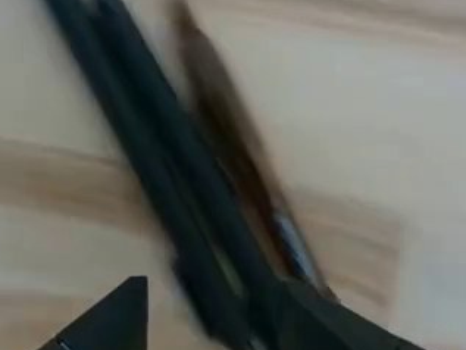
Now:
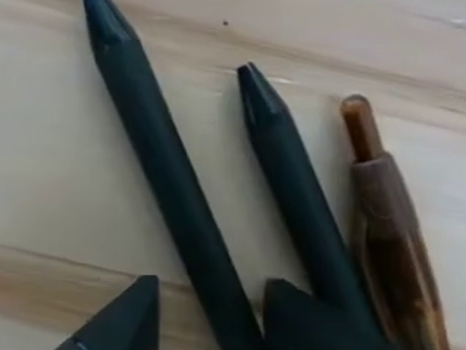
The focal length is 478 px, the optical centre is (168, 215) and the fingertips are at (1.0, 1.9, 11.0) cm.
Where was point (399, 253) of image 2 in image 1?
[223, 111]
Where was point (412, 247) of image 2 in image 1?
[233, 107]
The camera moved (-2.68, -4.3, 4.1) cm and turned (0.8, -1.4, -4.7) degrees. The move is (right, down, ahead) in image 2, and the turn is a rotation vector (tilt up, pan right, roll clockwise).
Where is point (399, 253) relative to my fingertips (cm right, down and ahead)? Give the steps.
In image 1: (223, 111)
Lens distortion: small
Corrected for the turn = (223, 111) rotated by (-0.8, 1.4, 4.7) degrees = (243, 123)
Shift in x = 243 - 399 = -156 px
Pixels from centre = 243 - 168 = 75 px
Depth = (focal length · move right - pixels from centre · move ahead) / shift = (478 · (-2.68) - 75 · 4.1) / (-156) = (-1281.04 - 307.5) / (-156) = -1588.54 / (-156) = 10.2 cm
Right of the camera = (x - centre x) · depth / focal length = (399 - 168) · 10.2 / 478 = 4.9 cm
Down from the camera = (y - centre y) · depth / focal length = (253 - 215) · 10.2 / 478 = 0.8 cm
Offset = (right, down, depth) - fingertips = (4.9, 0.8, 10.2) - (1.0, 1.9, 11.0) = (3.9, -1.1, -0.8) cm
Would closing now pinch that exact spot? maybe
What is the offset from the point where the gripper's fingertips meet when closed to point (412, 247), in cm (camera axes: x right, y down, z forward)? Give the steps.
In image 1: (233, 107)
Lens distortion: small
Corrected for the turn = (233, 107) rotated by (-0.8, 1.4, 4.7) degrees = (253, 120)
Shift in x = 253 - 412 = -159 px
Pixels from centre = 253 - 168 = 85 px
Depth = (focal length · move right - pixels from centre · move ahead) / shift = (478 · (-2.68) - 85 · 4.1) / (-159) = (-1281.04 - 348.5) / (-159) = -1629.54 / (-159) = 10.2 cm
Right of the camera = (x - centre x) · depth / focal length = (412 - 168) · 10.2 / 478 = 5.2 cm
Down from the camera = (y - centre y) · depth / focal length = (247 - 215) · 10.2 / 478 = 0.7 cm
Offset = (right, down, depth) - fingertips = (5.2, 0.7, 10.2) - (1.0, 1.9, 11.0) = (4.2, -1.2, -0.8) cm
Would closing now pinch that exact spot? maybe
